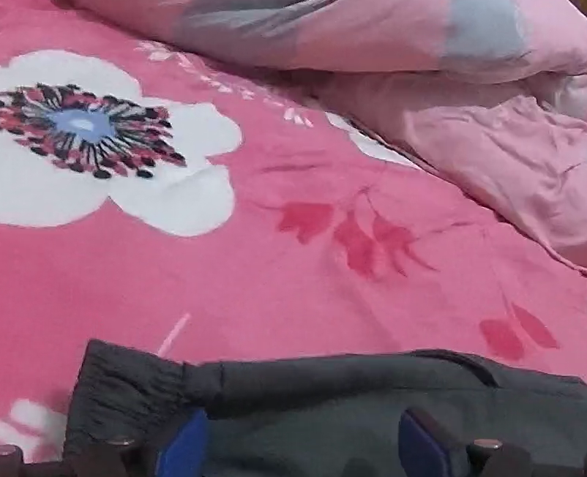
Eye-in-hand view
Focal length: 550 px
camera distance the surface at (191,48) minus the surface at (378,227) (cm) = 14.6
direct distance the surface at (94,282)–the crumpled pink quilt at (446,61) (cm) = 53.8
closer one (the surface at (185,87), the crumpled pink quilt at (446,61)) = surface at (185,87)
shallower of the surface at (88,286) and the surface at (267,89) = surface at (88,286)
dist the surface at (267,89) to the surface at (455,404) (cm) = 45.2
depth of the surface at (94,282) (cm) = 22.4
